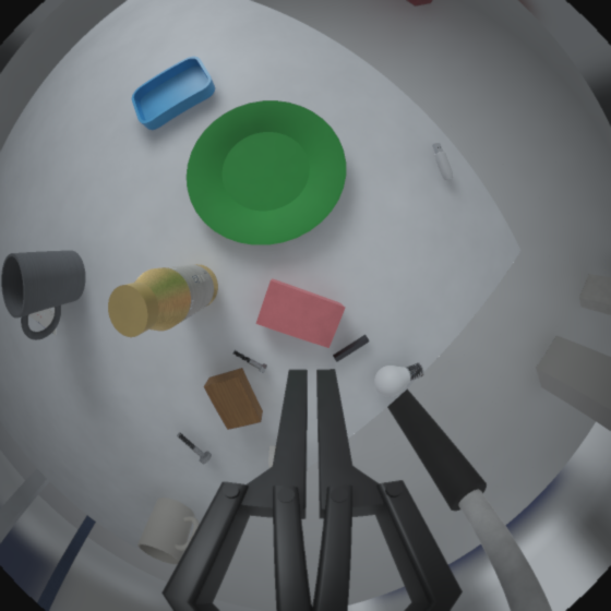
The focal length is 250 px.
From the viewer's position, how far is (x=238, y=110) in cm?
18.5

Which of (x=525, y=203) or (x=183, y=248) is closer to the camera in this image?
(x=183, y=248)

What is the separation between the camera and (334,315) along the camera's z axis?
0.221 metres

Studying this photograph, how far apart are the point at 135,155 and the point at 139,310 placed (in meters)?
0.213

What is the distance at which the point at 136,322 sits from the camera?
0.378 feet

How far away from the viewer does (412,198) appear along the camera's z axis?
0.227 meters

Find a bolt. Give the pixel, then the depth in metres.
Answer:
(251, 361), 0.241 metres

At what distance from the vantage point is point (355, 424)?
272 mm

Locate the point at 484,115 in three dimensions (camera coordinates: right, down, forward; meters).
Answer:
(0.947, -1.005, 0.794)

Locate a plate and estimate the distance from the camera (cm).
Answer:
[265, 172], 21.1 cm

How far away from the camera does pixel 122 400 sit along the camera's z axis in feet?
0.820

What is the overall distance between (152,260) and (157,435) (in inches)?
9.01

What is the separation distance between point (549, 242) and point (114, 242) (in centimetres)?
185.1

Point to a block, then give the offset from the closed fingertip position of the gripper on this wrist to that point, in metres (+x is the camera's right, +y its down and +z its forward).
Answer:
[300, 313], offset (-0.007, -0.025, 0.112)

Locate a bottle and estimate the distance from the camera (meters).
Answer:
(162, 298), 0.132 meters

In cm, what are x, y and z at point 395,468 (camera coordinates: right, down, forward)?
(50.8, 92.0, 113.6)

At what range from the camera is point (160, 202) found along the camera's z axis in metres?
0.211

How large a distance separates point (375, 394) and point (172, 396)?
0.237 metres

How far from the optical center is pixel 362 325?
249mm

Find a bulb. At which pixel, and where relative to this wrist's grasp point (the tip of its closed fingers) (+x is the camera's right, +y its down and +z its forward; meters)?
(396, 379), offset (0.088, 0.041, 0.123)

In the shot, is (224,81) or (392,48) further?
(392,48)

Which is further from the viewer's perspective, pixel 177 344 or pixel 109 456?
pixel 109 456
